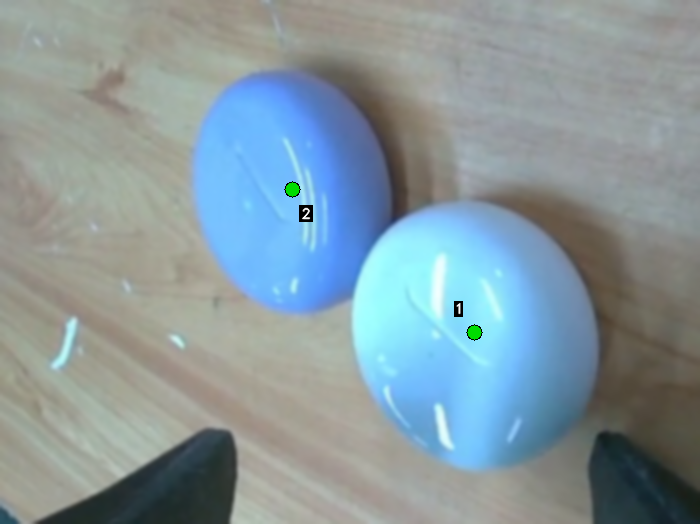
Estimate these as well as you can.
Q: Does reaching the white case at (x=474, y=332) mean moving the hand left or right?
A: right
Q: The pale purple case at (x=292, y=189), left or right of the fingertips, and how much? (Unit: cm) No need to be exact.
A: left 2
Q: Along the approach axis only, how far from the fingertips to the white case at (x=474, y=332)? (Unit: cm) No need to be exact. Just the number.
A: 1
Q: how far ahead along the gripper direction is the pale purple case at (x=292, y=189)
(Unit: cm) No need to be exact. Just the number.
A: 4
